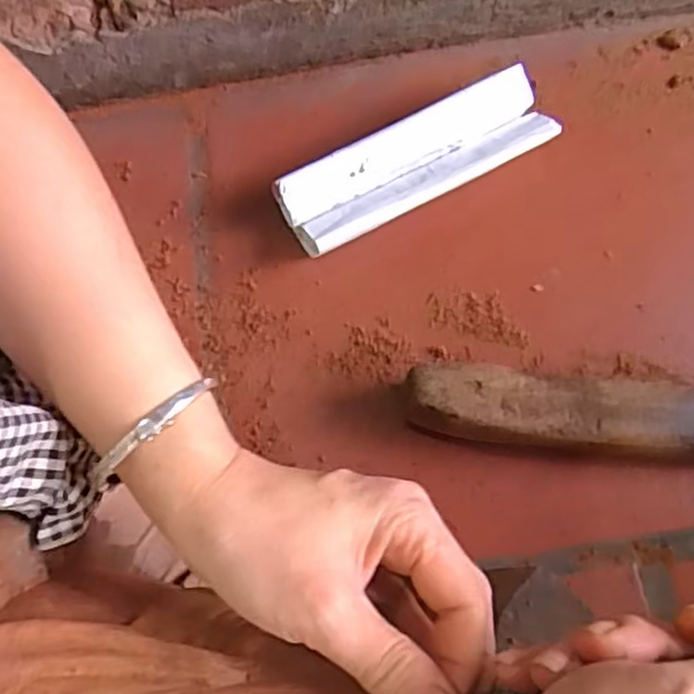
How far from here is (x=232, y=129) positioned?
1.813ft

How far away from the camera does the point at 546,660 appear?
22.5 cm

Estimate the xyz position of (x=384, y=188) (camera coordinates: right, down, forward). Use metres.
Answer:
(0.027, -0.116, 0.507)

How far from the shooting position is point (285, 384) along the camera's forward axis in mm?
487

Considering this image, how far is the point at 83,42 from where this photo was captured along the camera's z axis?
0.49 metres

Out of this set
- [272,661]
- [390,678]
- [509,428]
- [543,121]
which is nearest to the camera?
[390,678]

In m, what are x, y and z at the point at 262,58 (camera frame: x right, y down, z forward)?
(-0.069, -0.233, 0.548)

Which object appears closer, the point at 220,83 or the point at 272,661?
the point at 272,661

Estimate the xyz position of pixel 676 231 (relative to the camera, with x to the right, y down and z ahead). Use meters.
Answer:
(0.255, -0.090, 0.546)

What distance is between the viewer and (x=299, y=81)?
22.64 inches

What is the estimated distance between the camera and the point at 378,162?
50.8cm

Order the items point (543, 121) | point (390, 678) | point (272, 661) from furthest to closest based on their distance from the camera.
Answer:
point (543, 121)
point (272, 661)
point (390, 678)

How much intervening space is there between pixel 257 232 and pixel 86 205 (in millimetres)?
278

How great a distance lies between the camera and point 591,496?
0.48m

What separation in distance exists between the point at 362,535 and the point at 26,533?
0.13 m

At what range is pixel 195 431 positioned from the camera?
25.4 centimetres

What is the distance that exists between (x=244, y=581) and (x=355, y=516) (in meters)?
0.04

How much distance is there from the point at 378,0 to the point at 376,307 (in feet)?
0.78

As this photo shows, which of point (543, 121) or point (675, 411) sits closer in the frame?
point (675, 411)

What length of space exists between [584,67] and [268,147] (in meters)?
0.28

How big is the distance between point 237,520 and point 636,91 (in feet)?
1.71

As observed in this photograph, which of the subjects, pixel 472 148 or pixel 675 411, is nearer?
pixel 675 411

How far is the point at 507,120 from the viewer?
54.1 centimetres
